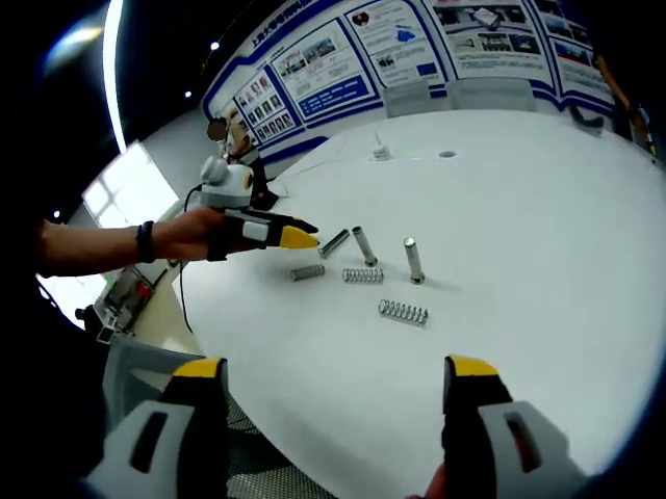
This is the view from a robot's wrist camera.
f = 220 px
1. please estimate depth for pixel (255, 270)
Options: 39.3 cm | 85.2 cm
39.3 cm
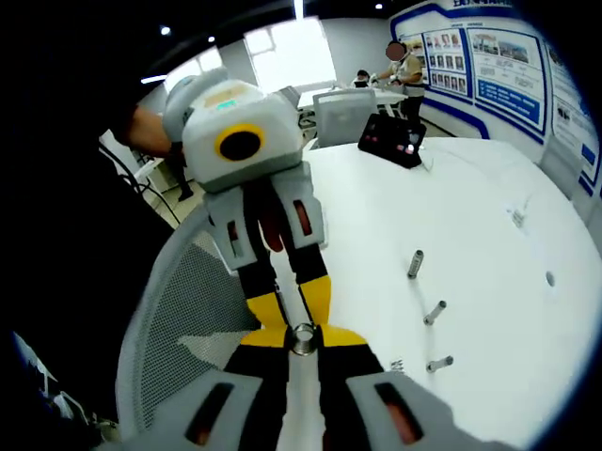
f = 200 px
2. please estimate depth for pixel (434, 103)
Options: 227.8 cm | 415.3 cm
227.8 cm
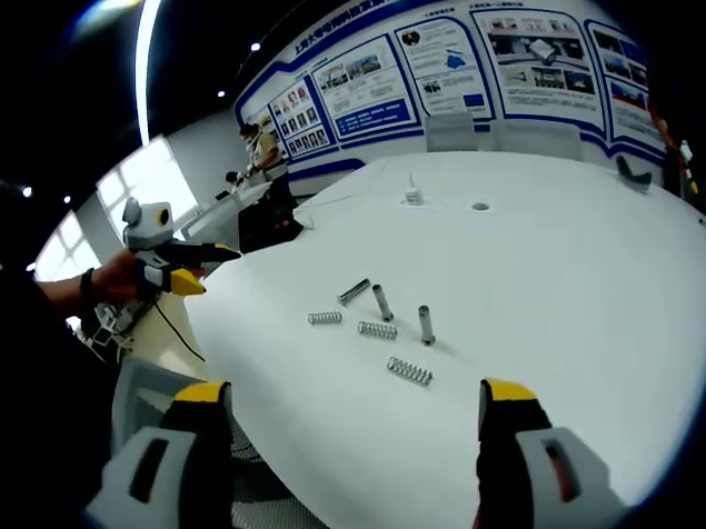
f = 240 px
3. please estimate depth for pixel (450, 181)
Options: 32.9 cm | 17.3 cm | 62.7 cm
62.7 cm
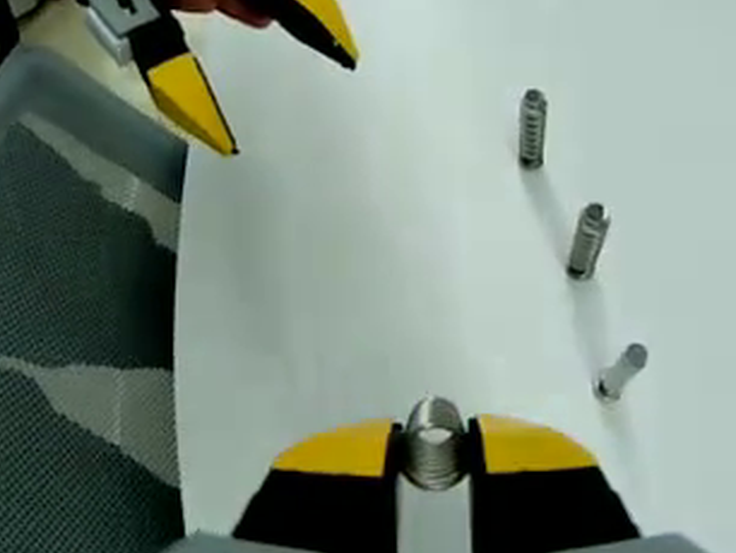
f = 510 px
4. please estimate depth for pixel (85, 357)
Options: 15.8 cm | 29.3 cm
29.3 cm
